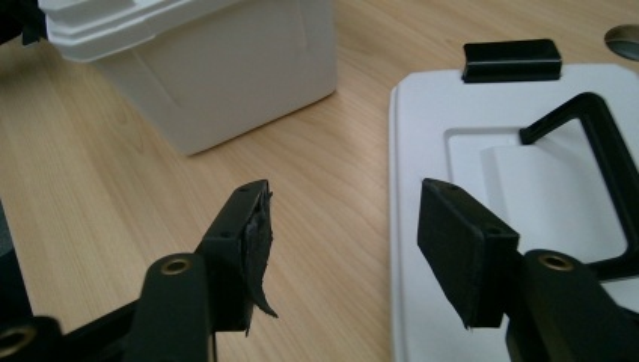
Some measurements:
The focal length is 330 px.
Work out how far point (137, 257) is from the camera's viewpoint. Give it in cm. Somewhere near 25.0 centimeters.
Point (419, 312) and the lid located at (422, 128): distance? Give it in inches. It's about 5.0 inches.
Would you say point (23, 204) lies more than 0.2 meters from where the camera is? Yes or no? yes
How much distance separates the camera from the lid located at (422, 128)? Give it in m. Around 0.239 meters.
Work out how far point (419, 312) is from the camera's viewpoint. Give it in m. It's roughly 0.185 meters from the lens.
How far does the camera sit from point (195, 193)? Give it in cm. Close to 27.1 centimeters.
